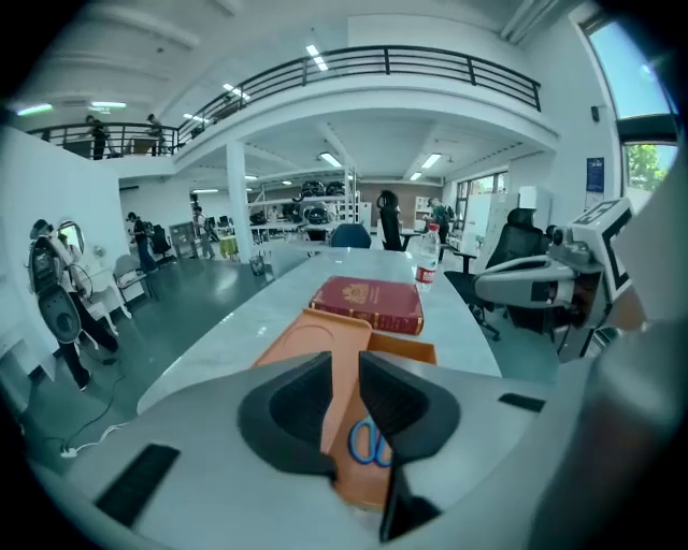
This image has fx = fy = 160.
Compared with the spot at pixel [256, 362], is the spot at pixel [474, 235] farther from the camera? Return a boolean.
true

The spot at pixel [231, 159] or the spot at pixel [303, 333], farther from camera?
the spot at pixel [231, 159]

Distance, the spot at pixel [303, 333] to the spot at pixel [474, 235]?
5.14 m

